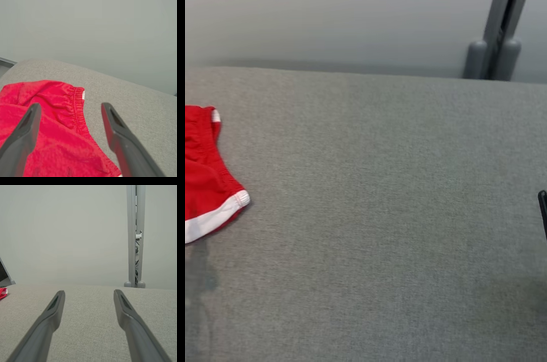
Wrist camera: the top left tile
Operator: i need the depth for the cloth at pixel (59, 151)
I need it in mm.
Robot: About 221 millimetres
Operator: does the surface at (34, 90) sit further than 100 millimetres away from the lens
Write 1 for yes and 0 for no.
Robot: 1
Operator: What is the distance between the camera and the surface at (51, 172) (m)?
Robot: About 0.206 metres
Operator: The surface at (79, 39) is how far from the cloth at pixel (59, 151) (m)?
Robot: About 0.512 metres
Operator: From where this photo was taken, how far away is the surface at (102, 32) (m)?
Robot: About 0.602 metres
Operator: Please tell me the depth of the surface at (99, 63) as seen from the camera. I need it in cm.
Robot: About 69.8 centimetres
